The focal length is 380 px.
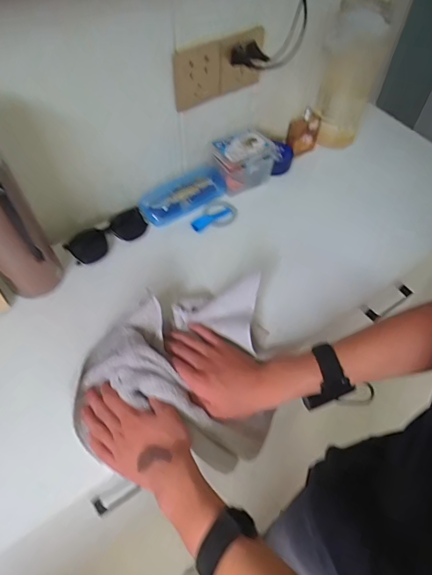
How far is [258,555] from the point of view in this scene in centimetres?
33.3

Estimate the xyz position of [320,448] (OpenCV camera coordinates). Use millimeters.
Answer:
(340, 523, 1248)

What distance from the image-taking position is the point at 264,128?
2.537ft

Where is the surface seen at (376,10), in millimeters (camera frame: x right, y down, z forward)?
(254, -440, 609)

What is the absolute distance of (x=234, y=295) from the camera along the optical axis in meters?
0.573

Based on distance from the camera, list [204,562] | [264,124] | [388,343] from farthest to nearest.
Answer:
[264,124] > [388,343] > [204,562]

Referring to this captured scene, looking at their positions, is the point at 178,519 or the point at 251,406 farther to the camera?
the point at 251,406

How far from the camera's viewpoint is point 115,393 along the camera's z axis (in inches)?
19.05

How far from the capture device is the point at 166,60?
56.6cm

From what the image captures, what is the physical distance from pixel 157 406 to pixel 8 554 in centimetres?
29.3

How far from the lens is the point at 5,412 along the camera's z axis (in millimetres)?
569

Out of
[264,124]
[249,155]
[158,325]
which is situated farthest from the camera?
[264,124]

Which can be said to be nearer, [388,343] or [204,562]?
[204,562]

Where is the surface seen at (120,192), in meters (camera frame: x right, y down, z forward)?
(-0.177, -0.175, 0.710)

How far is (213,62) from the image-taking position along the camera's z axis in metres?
0.613

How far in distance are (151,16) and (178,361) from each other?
0.466 meters

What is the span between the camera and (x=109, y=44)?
1.786ft

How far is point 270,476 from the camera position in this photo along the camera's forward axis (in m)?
1.276

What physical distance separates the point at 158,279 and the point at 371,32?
560 millimetres

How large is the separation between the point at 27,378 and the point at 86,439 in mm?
176

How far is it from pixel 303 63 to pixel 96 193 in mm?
434

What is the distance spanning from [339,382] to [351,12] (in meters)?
0.594
